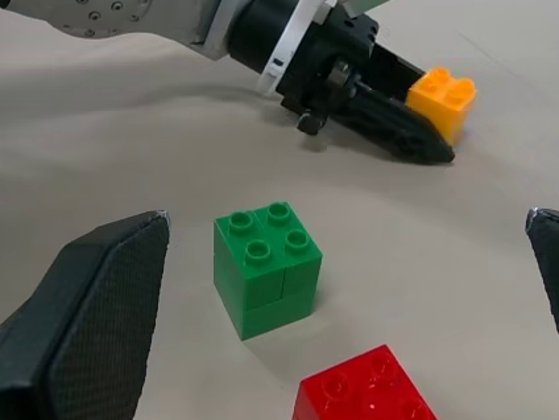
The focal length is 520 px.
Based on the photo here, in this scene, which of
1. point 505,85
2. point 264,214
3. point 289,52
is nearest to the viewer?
point 264,214

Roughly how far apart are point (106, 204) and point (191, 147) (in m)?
0.057

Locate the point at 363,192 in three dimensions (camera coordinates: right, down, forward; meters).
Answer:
(0.044, -0.010, 0.272)

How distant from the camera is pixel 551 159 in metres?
0.308

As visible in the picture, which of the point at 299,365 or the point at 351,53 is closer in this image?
the point at 299,365

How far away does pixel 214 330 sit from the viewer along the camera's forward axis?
0.693 ft

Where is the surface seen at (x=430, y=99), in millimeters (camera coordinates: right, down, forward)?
(82, -60, 276)

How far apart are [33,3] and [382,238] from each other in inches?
7.62

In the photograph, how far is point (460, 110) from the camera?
0.907 ft

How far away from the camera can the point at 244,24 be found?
268 mm

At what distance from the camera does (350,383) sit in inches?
5.95

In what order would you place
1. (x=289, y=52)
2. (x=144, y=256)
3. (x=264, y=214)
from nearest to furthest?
(x=144, y=256) < (x=264, y=214) < (x=289, y=52)

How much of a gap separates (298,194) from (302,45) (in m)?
0.076

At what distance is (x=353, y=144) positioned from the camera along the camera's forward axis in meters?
0.298

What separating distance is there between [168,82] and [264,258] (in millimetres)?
181

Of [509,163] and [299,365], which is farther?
[509,163]

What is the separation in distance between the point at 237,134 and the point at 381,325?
0.135m

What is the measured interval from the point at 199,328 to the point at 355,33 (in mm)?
165

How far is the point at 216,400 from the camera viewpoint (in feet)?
0.625

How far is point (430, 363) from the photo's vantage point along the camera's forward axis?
0.676 feet

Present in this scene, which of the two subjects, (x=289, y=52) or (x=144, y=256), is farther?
(x=289, y=52)

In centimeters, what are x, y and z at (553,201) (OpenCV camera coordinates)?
(15.0, -0.5, 28.1)

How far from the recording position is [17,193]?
250 millimetres
